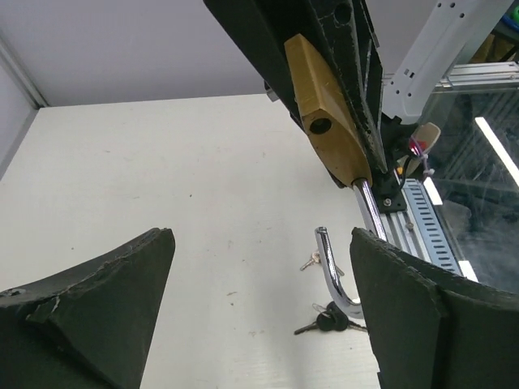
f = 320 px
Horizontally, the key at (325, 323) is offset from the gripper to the right.
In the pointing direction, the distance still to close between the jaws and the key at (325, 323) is 0.069 m.
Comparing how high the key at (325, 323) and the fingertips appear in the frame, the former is lower.
